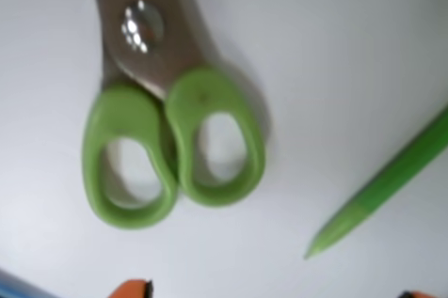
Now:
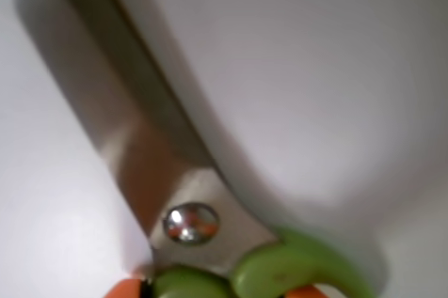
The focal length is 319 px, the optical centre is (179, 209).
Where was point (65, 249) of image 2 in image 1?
[36, 98]
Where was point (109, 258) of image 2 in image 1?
[75, 107]
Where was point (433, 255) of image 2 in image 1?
[315, 102]
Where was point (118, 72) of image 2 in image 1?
out of view
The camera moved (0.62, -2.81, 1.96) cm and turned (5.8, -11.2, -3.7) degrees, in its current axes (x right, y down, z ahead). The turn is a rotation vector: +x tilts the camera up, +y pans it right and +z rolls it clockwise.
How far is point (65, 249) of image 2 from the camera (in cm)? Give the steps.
In image 1: (36, 98)
Lens distortion: small
Without the rotation = (36, 98) rotated by (-5.8, 11.2, 3.7) degrees = (114, 132)
Parallax in y = 132 − 249 = -117 px
Pixels from centre = 132 − 209 = -77 px
Depth = (focal length × move down − pixels from centre × move ahead) / parallax = (319 × (-2.81) − (-77) × 1.96) / (-117) = (-896.39 − (-150.92)) / (-117) = -745.47 / (-117) = 6.4 cm
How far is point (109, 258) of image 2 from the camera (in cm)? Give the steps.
In image 1: (75, 107)
Lens distortion: small
Without the rotation = (75, 107) rotated by (-5.8, 11.2, 3.7) degrees = (148, 141)
Parallax in y = 141 − 258 = -117 px
Pixels from centre = 141 − 209 = -68 px
Depth = (focal length × move down − pixels from centre × move ahead) / parallax = (319 × (-2.81) − (-68) × 1.96) / (-117) = (-896.39 − (-133.28)) / (-117) = -763.11 / (-117) = 6.5 cm
